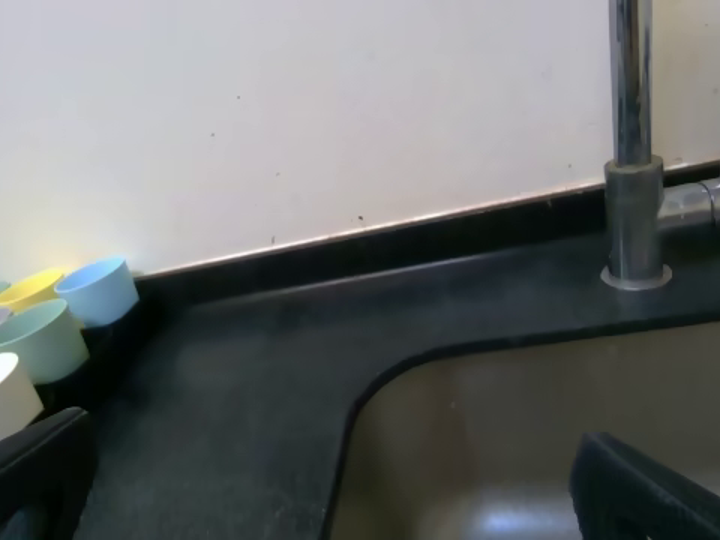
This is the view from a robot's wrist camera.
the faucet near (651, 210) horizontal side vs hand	right
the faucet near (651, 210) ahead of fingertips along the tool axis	10.4in
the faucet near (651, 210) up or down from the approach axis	down
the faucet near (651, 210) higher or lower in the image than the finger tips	higher
